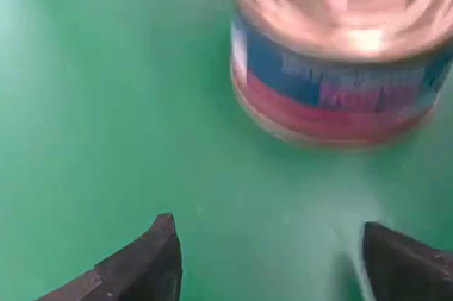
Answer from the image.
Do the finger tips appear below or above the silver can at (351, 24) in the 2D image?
The finger tips appear below the silver can at (351, 24) in the 2D image.

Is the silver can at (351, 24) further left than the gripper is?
Nope

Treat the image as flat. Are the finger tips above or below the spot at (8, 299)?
In the image, the finger tips are above the spot at (8, 299).

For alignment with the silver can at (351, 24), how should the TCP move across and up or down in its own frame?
Go 0.9 inches to the right and 2.2 inches up.

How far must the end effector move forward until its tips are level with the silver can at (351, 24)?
About 1.0 inches along the axis.

